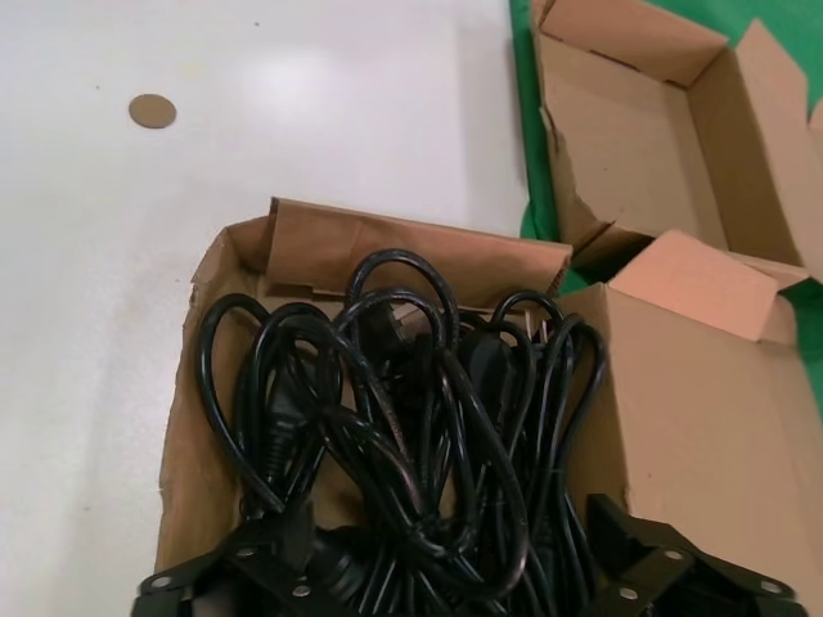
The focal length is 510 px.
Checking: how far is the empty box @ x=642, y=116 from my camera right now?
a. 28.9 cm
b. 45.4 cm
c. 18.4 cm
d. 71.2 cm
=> b.
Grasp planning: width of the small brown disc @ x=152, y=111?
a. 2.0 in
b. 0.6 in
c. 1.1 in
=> c.
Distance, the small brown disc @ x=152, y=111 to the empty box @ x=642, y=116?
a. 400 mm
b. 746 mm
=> a.
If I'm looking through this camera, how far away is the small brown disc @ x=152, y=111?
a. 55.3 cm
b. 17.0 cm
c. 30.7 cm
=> c.
